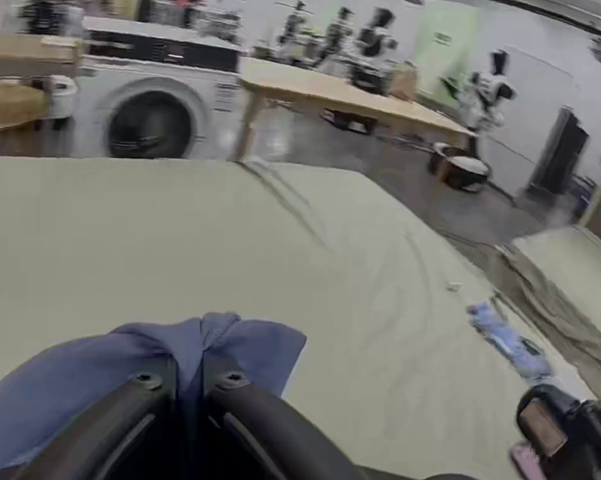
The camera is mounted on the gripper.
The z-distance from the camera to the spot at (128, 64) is 100 centimeters.
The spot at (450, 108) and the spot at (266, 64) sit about 342 centimeters from each other.
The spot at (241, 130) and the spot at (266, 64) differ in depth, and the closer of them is the spot at (241, 130).
